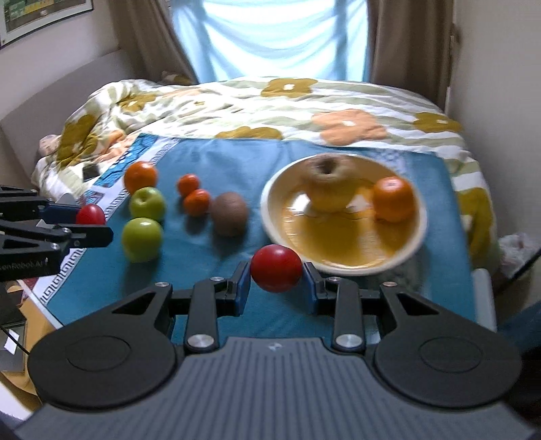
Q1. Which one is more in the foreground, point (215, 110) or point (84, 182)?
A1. point (84, 182)

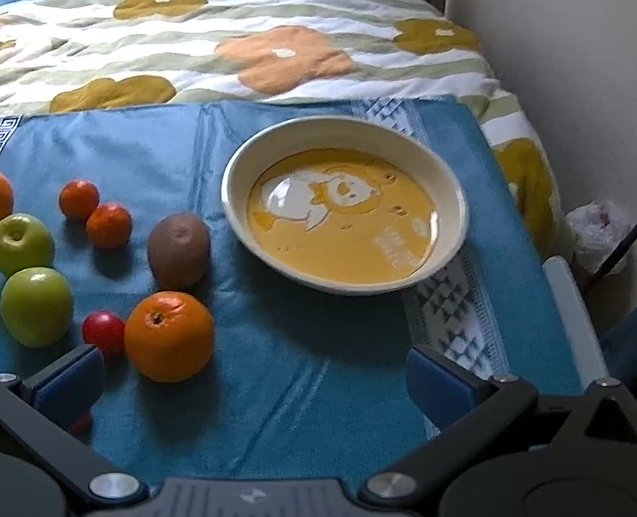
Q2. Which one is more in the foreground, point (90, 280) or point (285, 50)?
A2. point (90, 280)

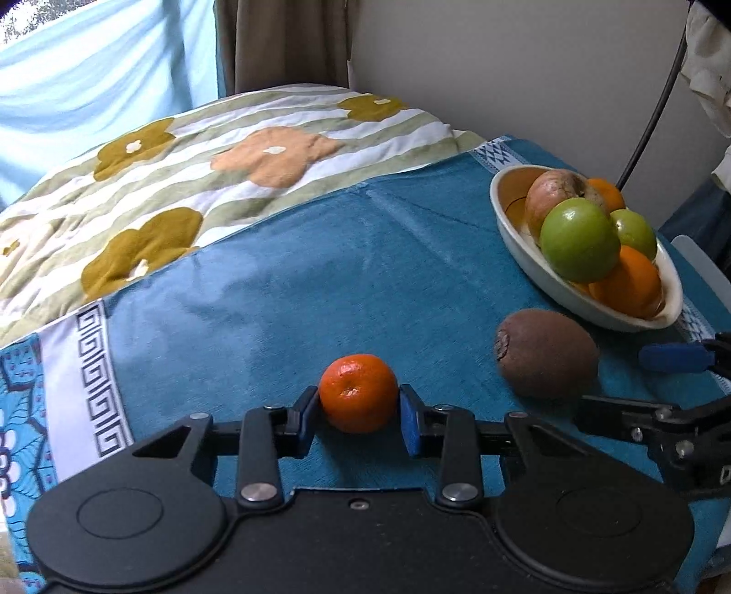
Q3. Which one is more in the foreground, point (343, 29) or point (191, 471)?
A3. point (191, 471)

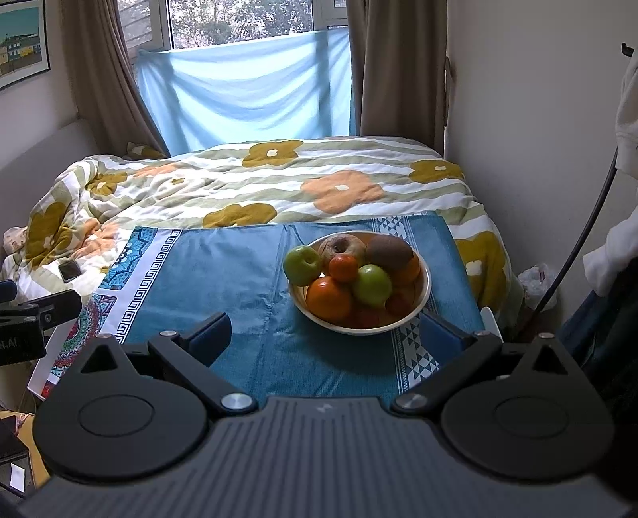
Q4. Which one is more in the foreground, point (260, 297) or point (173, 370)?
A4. point (173, 370)

